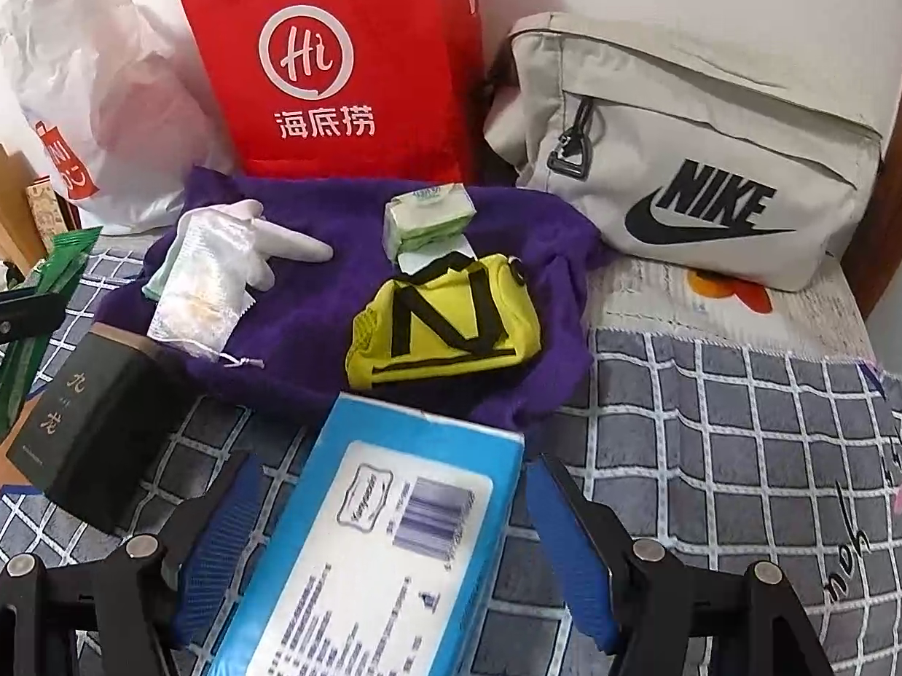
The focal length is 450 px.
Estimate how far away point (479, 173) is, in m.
0.373
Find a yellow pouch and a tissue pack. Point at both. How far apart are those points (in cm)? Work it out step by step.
Yellow pouch: at (460, 317), depth ≈ 25.4 cm
Tissue pack: at (339, 655), depth ≈ 13.5 cm
Difference in the image plane ≈ 14.1 cm
Depth difference = 25.4 − 13.5 = 11.9 cm
Total distance = √(difference in the image plane² + depth difference²) = √(14.1² + 11.9²) = 18.5 cm
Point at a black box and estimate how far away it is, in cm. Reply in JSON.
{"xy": [100, 422], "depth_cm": 21.9}
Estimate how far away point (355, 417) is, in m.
0.200
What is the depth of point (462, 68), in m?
0.303
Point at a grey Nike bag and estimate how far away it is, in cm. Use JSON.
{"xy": [699, 153], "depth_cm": 23.9}
